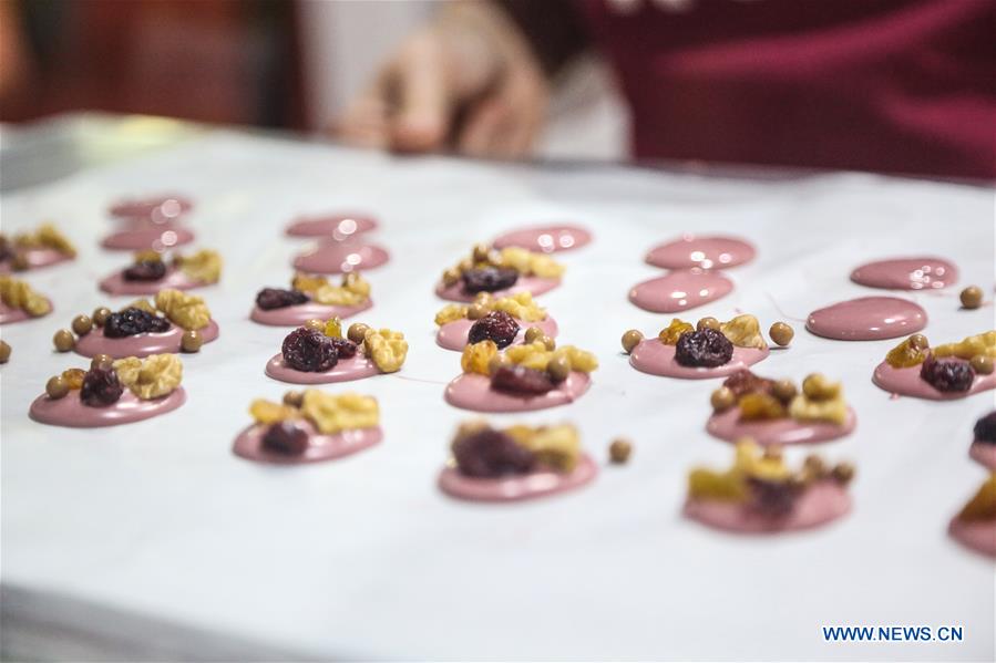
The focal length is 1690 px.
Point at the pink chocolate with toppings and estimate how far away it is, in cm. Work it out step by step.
Pixel: (753, 522)
Opposite edges: (687, 516), (849, 505)
Size in the image = √((849 − 687)² + (516 − 505)²) = 162 px
Real size ≈ 3.8 cm
Depth = focal length × real size / size in the image = 1690 × 3.8 / 162 = 39.6 cm
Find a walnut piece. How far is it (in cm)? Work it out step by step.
Pixel: (339, 411)
Opposite edges: (301, 407), (379, 415)
Size in the image = √((379 − 301)² + (415 − 407)²) = 78 px
Real size ≈ 2.0 cm
Depth = focal length × real size / size in the image = 1690 × 2.0 / 78 = 43.3 cm
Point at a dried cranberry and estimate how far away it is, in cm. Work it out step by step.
Pixel: (491, 455)
Opposite edges: (453, 452), (533, 458)
Size in the image = √((533 − 453)² + (458 − 452)²) = 80 px
Real size ≈ 1.9 cm
Depth = focal length × real size / size in the image = 1690 × 1.9 / 80 = 40.1 cm
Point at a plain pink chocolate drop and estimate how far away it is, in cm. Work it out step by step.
Pixel: (868, 319)
Opposite edges: (805, 323), (926, 316)
Size in the image = √((926 − 805)² + (323 − 316)²) = 121 px
Real size ≈ 3.6 cm
Depth = focal length × real size / size in the image = 1690 × 3.6 / 121 = 50.3 cm
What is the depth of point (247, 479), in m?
0.424
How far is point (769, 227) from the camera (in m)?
0.613
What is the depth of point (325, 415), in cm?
44.1
